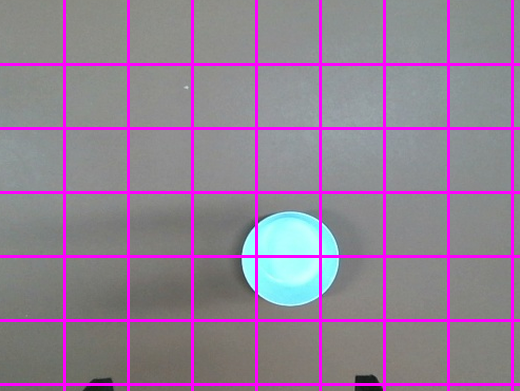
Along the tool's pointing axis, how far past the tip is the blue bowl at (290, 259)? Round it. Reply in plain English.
39 centimeters forward.
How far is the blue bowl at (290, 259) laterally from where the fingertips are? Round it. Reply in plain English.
Best guess: 5 centimeters right.
